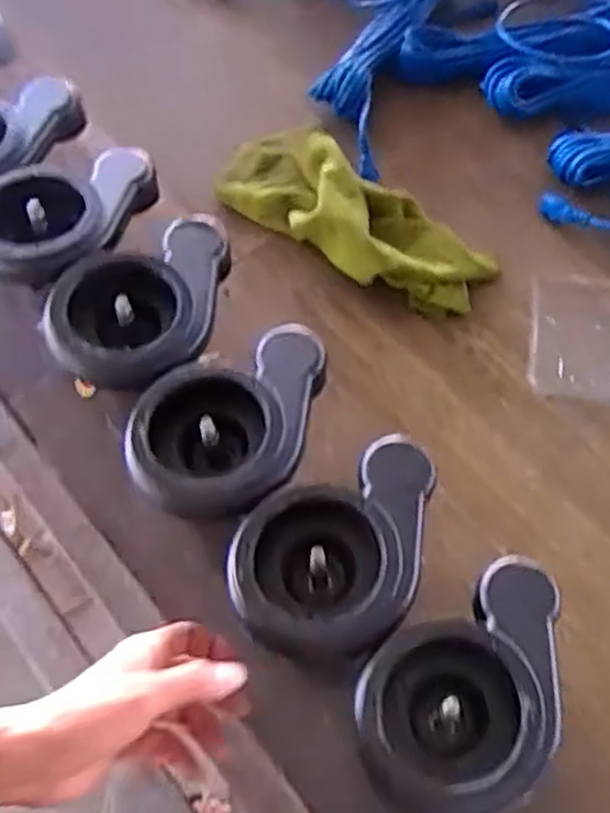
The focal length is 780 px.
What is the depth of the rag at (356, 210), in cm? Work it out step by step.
Endpoints: (245, 143), (484, 281)
True size ~ 30.7 cm
Size in the image = sqrt((484 - 245)**2 + (281 - 143)**2) = 276 px
Distance = focal length * true size / size in the image = 780 * 30.7 / 276 = 86.8 cm
